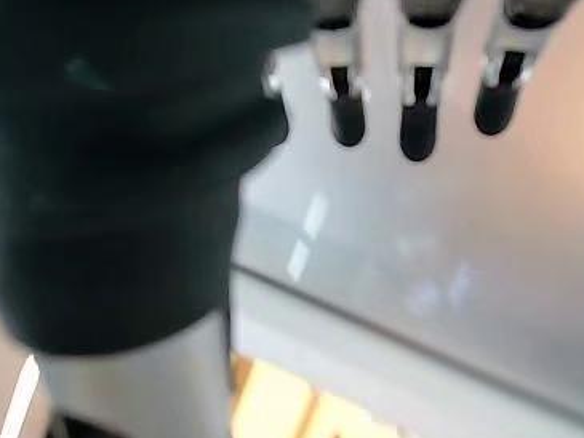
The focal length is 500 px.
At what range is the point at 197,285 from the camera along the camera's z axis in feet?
0.252

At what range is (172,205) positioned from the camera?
6.3 cm

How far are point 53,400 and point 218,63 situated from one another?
2.48 inches

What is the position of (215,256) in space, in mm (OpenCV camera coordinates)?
(-11, 6, 76)

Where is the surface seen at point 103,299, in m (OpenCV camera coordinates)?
(-0.026, 0.011, 0.072)

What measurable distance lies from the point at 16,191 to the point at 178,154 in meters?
0.017

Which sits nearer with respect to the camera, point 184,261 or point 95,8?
point 95,8

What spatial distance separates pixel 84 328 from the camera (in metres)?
0.075

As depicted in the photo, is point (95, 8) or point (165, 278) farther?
point (165, 278)

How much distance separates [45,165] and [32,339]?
3.2cm

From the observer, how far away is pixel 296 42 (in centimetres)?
6.5

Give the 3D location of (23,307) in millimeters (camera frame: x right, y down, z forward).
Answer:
(-36, 12, 72)

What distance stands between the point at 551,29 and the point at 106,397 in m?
0.124

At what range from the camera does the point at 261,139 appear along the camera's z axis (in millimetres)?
67

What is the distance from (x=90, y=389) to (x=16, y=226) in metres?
0.032

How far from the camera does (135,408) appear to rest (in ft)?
0.279

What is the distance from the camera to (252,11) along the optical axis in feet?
0.187

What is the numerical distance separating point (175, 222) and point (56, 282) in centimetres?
1.8

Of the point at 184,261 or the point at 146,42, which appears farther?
the point at 184,261

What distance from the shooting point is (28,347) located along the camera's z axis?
0.078 meters

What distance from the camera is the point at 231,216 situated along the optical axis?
0.247ft
